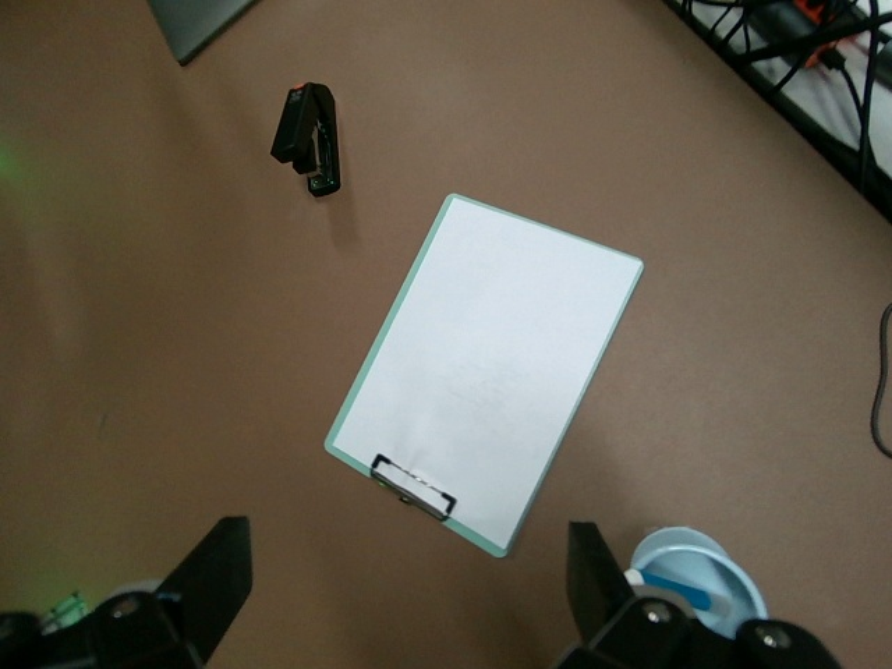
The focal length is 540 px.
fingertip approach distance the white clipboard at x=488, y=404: 0.36 meters
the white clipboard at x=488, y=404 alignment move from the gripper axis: 0.05 meters right and 0.05 meters down
